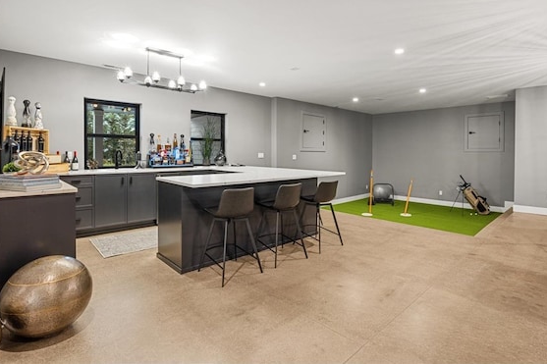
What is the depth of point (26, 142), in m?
4.070
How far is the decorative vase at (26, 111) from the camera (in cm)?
417.2
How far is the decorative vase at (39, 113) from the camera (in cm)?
419.5
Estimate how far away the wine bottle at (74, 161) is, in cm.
460.5
